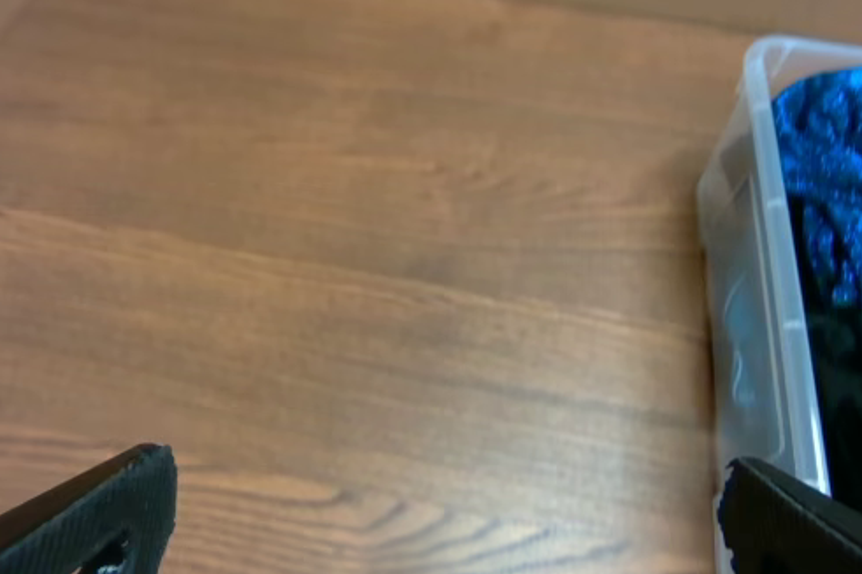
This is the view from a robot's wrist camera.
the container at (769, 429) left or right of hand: right
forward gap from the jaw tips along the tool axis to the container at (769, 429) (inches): 6.6
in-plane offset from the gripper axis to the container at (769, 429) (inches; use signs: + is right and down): [6.9, 5.4]
